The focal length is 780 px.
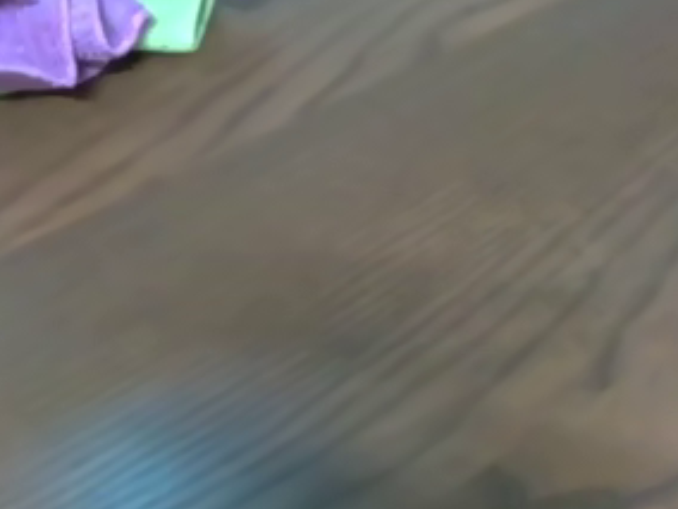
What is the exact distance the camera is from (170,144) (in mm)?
344

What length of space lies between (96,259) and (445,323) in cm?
13.7

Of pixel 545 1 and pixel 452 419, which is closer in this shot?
pixel 452 419

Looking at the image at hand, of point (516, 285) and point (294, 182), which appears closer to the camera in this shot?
point (516, 285)

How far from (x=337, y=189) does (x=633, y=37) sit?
168 millimetres

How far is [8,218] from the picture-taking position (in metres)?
0.320

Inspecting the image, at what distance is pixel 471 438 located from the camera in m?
0.237

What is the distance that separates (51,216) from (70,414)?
0.328 ft

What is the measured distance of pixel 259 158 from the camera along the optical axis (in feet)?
1.095

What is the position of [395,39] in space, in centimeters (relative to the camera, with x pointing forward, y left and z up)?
(38.7, -2.7, 10.5)

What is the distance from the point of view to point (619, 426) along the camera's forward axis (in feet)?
0.775

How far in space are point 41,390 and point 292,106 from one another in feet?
0.558

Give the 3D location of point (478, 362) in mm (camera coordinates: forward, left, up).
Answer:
(256, -46, -36)

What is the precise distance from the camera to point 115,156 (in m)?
0.342

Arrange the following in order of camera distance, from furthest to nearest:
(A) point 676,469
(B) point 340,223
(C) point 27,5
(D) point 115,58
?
(D) point 115,58 > (C) point 27,5 > (B) point 340,223 > (A) point 676,469

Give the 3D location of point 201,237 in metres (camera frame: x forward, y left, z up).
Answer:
(0.304, 0.054, 0.006)

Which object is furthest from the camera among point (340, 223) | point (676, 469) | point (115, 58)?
point (115, 58)

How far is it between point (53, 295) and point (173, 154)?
86 mm

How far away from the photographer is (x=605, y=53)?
366mm

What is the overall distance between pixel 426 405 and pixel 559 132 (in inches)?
5.75

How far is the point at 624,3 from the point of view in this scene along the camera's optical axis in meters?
0.395

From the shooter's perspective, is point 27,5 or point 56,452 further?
point 27,5

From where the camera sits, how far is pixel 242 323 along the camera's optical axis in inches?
10.77
